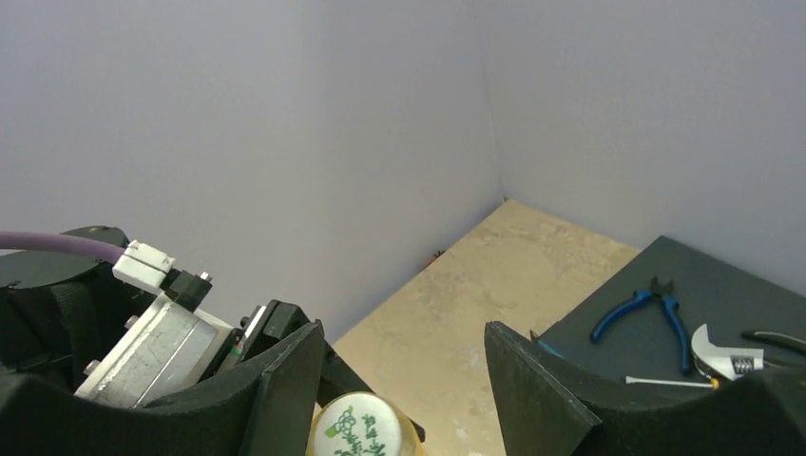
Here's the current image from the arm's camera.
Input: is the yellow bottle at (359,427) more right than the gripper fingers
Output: Nope
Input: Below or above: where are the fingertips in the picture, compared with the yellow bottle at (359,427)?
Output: Above
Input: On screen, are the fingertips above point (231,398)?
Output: Yep
